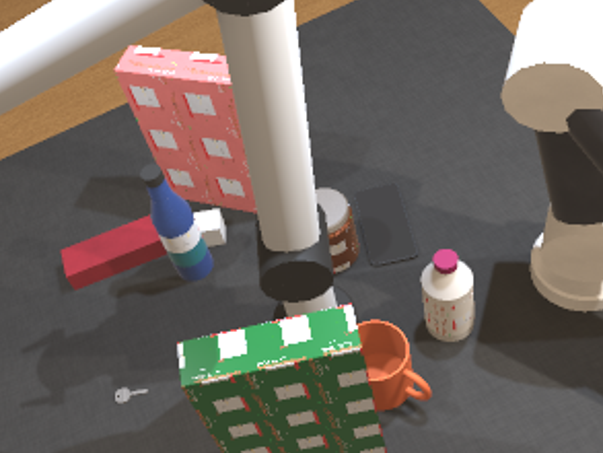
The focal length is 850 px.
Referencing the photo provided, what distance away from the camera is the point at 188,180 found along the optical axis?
4.506 ft

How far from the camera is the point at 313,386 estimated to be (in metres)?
0.91

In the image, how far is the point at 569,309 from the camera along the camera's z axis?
118.6 cm

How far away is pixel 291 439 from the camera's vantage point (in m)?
1.01

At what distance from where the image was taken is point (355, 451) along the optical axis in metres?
1.06

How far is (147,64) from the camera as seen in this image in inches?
47.14

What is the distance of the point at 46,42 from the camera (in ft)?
2.53

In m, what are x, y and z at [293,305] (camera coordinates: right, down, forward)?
(-0.012, 0.105, 1.124)

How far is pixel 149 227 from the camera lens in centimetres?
134.9

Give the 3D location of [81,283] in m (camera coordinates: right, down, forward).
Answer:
(-0.356, 0.091, 1.341)

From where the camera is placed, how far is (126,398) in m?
1.21

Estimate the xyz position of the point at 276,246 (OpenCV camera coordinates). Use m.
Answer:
(-0.030, 0.023, 1.018)

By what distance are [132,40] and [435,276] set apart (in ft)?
1.69
